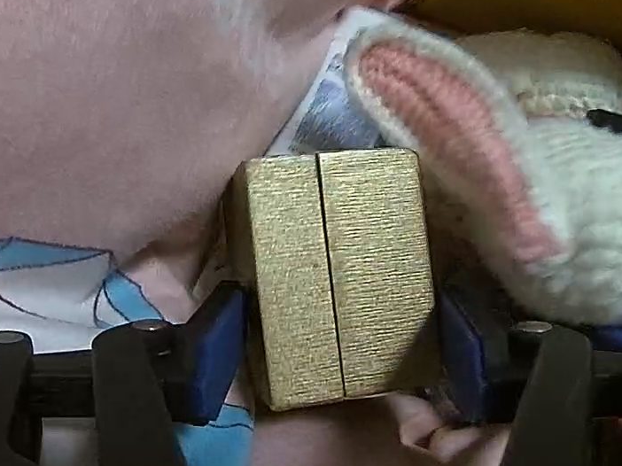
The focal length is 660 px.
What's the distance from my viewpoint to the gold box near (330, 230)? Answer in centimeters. about 14.1cm
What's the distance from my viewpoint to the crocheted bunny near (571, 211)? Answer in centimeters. about 13.7cm
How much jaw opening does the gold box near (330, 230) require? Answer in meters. about 0.039m
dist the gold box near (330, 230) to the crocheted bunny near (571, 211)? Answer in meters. about 0.052m
